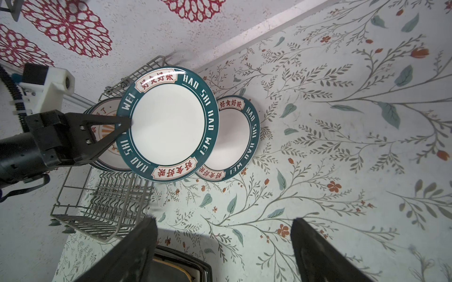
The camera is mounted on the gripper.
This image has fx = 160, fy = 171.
If this picture were projected onto a translucent screen, which side would the small round plate near (x=110, y=161) be on for someone watching from behind it: right or left?
(A) right
(B) left
(A)
For a grab at the centre of this view, which way would the grab be too far relative to the small round plate near (x=110, y=161), right or left?
(A) right
(B) left
(A)
